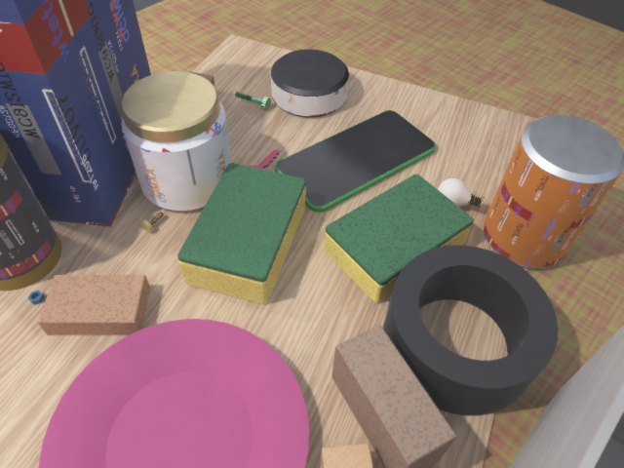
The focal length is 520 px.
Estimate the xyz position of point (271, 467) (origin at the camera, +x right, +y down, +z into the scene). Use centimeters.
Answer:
(-2.6, 14.7, 32.9)

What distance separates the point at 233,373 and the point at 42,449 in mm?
127

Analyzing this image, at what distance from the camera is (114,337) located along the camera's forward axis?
39.5 centimetres

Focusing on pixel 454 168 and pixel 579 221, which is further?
pixel 454 168

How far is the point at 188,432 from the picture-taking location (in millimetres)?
348

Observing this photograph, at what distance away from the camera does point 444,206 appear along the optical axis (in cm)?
44.5

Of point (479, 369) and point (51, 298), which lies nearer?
point (479, 369)

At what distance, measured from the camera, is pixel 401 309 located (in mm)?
361

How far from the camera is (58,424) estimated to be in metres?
0.34

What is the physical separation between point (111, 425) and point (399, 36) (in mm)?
564

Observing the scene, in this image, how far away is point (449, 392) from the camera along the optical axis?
0.34m

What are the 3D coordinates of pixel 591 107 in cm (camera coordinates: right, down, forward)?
(31.8, -14.4, 59.3)

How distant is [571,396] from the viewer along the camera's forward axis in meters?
0.30

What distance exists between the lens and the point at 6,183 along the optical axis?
36.0cm

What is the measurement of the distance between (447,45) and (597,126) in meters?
0.32

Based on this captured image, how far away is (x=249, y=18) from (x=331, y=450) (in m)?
0.57

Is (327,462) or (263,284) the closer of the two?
(327,462)
